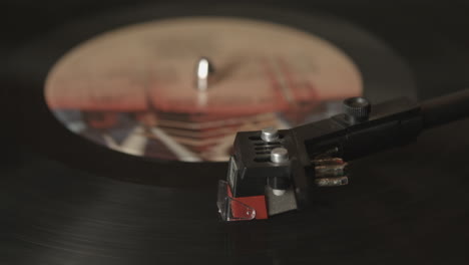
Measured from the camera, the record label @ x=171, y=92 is 11.4in away.
